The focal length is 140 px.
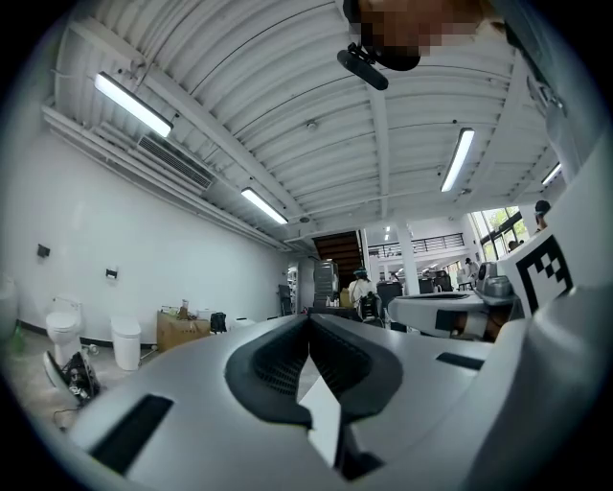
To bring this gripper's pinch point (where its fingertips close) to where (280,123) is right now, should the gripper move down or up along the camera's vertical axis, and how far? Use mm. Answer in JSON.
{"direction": "up", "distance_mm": 1467}

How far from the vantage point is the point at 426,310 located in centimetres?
10.6

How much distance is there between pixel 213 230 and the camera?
2.74m

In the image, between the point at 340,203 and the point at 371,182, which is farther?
the point at 340,203

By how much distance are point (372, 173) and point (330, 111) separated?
119.2 centimetres

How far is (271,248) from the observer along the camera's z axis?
451.3 centimetres

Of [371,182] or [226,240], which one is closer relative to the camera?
[371,182]

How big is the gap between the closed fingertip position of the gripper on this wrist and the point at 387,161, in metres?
2.17

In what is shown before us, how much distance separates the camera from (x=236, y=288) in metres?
3.04

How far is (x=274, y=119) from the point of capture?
1323mm

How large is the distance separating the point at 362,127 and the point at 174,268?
345.7 cm

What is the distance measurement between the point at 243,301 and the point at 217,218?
1988 mm

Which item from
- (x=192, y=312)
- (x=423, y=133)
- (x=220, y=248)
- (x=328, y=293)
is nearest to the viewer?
(x=423, y=133)

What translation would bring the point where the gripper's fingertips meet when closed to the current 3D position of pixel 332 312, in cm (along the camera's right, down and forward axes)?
(49.6, 124.1, 249.4)

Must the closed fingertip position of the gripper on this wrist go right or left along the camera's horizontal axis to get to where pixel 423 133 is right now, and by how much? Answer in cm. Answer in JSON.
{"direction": "right", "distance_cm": 150.3}

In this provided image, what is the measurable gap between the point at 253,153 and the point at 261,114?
60.2 centimetres

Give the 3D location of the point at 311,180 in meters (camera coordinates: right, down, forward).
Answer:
(0.088, -1.082, 2.319)

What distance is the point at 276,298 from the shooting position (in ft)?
14.15

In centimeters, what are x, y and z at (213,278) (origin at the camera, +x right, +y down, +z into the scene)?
(-187.7, 68.0, 257.4)

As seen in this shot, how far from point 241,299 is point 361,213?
3495 mm

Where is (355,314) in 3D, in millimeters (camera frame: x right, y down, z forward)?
(907, 1278, 2439)

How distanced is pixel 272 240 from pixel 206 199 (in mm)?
1917

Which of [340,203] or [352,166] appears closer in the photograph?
[352,166]

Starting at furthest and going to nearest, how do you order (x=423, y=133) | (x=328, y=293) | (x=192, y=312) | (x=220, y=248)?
1. (x=328, y=293)
2. (x=220, y=248)
3. (x=192, y=312)
4. (x=423, y=133)

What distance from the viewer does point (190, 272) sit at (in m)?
2.17

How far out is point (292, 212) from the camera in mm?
3237

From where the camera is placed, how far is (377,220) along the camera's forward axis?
10.424ft
